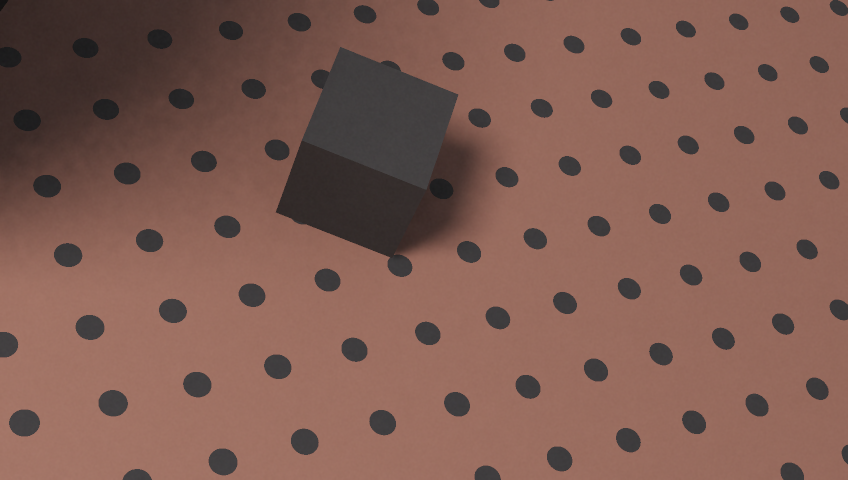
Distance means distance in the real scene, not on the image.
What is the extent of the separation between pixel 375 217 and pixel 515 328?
74 mm

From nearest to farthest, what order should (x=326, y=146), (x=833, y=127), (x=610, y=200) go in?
(x=326, y=146), (x=610, y=200), (x=833, y=127)

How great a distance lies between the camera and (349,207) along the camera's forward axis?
58.4 cm

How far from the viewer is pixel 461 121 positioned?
0.651 meters

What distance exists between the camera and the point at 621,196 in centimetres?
65.4

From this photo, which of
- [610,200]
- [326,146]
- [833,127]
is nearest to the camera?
[326,146]

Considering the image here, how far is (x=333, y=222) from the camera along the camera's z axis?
59.4 cm

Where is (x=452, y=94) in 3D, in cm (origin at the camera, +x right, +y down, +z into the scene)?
(1.1, -5.8, 59.1)

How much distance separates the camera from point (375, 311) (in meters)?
0.588

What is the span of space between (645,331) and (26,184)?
0.256 meters

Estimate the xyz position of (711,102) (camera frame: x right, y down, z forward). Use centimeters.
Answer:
(13.5, -6.4, 69.9)

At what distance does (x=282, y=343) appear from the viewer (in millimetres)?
569

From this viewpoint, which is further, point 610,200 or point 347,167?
point 610,200

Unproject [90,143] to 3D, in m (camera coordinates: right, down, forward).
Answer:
(-0.132, -0.038, 0.592)

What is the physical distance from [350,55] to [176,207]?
0.091 m

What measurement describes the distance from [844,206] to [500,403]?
0.211 metres

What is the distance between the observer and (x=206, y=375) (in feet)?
1.813

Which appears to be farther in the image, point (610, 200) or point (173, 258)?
point (610, 200)

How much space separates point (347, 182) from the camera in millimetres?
571

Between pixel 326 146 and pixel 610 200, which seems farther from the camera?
pixel 610 200

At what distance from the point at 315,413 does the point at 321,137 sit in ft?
0.339

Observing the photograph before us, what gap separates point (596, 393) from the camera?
1.956 feet

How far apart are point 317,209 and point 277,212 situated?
1.9 cm
